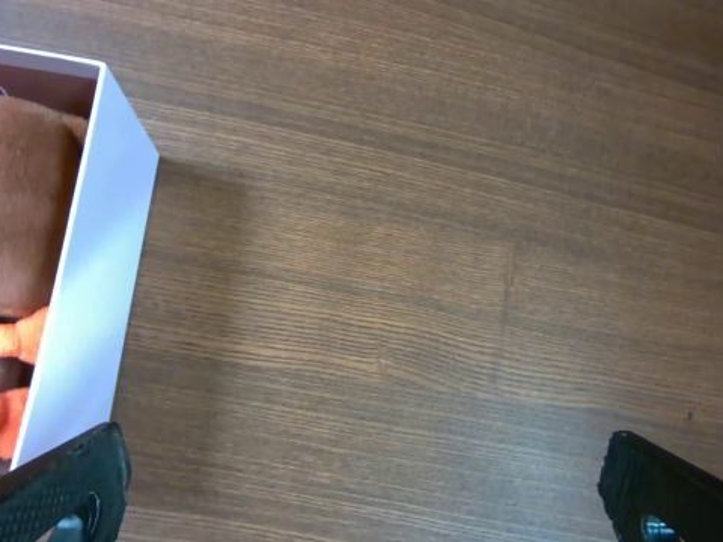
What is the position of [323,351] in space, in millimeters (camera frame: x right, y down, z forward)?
(-23, 48, 291)

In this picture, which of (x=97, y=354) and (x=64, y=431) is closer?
(x=64, y=431)

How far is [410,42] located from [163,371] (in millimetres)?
275

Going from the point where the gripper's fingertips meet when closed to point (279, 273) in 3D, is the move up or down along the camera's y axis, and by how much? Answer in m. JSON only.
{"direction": "up", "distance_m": 0.033}

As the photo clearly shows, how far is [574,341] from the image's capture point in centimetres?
31.5

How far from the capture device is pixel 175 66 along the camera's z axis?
0.32 meters

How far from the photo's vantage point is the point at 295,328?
0.29 m

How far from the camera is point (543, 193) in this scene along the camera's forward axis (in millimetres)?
337

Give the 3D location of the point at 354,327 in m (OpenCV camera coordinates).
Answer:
(-0.004, 0.034, 0.297)

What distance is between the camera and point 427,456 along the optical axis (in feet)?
0.94

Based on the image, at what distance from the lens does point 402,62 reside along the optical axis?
345 mm

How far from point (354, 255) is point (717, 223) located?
273 mm

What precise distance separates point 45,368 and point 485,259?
24.5 cm

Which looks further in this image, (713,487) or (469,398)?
(469,398)

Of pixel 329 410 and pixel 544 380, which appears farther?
pixel 544 380

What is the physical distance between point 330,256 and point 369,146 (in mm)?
81

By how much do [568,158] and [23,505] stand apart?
0.36 m

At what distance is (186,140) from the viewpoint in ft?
1.02

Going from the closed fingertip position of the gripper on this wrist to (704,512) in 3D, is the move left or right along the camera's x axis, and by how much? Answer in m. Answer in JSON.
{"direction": "right", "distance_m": 0.045}

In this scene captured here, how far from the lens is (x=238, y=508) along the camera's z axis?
26.6 cm

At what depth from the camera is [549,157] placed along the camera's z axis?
0.34 m

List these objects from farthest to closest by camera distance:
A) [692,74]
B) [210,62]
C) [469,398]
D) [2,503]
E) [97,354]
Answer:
[692,74] → [210,62] → [469,398] → [97,354] → [2,503]

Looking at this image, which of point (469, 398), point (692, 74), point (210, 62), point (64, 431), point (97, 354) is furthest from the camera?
point (692, 74)

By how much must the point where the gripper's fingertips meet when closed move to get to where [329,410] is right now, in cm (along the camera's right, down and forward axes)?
(-2.1, 4.6, 18.9)

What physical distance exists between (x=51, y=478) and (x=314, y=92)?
299 millimetres

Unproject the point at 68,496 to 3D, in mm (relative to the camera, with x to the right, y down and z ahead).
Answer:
(-45, 35, 76)

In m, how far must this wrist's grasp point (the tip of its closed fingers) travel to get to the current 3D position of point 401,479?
0.21
